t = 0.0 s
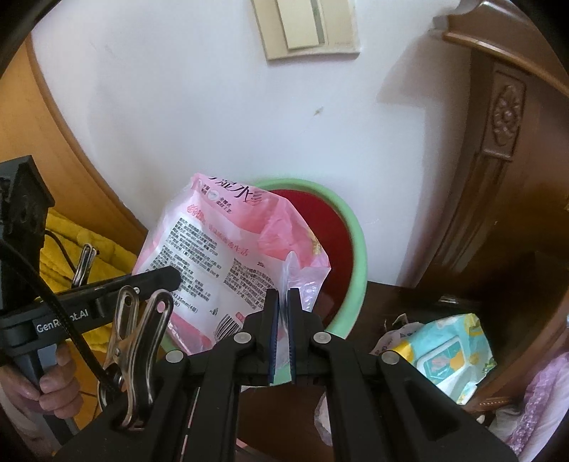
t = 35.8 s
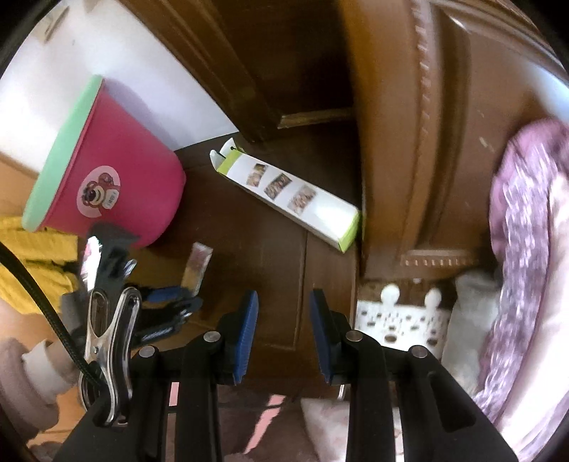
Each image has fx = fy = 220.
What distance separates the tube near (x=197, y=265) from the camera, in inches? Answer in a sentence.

The range from the camera to the tube near (x=197, y=265) is 10.7 in.

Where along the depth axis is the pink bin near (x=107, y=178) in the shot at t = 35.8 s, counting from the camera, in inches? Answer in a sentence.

The pink bin near (x=107, y=178) in the shot at t = 35.8 s sits 7.5 in from the camera.

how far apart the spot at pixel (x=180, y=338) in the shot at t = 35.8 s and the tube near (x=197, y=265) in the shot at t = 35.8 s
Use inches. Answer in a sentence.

Taking depth into account, the spot at pixel (x=180, y=338) in the shot at t = 35.8 s and the tube near (x=197, y=265) in the shot at t = 35.8 s are 4.7 in apart.

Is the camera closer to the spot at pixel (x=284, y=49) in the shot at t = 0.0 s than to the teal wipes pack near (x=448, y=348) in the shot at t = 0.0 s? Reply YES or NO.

YES

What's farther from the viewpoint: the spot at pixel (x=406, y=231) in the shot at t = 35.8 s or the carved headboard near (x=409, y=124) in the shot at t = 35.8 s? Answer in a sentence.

Checking the spot at pixel (x=406, y=231) in the shot at t = 35.8 s against the carved headboard near (x=409, y=124) in the shot at t = 35.8 s, the farther from the camera turns out to be the spot at pixel (x=406, y=231) in the shot at t = 35.8 s.

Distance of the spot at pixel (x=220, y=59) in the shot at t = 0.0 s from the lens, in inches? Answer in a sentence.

The camera depth at the spot at pixel (x=220, y=59) in the shot at t = 0.0 s is 6.5 in.

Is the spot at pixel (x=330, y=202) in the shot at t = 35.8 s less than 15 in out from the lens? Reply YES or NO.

YES

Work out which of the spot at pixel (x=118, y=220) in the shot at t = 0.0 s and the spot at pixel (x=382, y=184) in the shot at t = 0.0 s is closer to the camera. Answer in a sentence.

For the spot at pixel (x=118, y=220) in the shot at t = 0.0 s versus the spot at pixel (x=382, y=184) in the shot at t = 0.0 s, closer to the camera is the spot at pixel (x=382, y=184) in the shot at t = 0.0 s.

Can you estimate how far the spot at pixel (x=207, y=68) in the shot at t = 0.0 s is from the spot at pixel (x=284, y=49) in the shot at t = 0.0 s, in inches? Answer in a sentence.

A straight line from the spot at pixel (x=284, y=49) in the shot at t = 0.0 s to the spot at pixel (x=207, y=68) in the shot at t = 0.0 s would be 3.8 in long.

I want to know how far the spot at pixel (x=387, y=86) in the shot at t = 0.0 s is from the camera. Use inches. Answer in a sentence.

The z-distance from the camera to the spot at pixel (x=387, y=86) in the shot at t = 0.0 s is 5.6 in.

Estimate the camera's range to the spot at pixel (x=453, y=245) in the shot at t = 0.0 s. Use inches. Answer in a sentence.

Relative to the camera, the spot at pixel (x=453, y=245) in the shot at t = 0.0 s sits at a depth of 7.8 in.

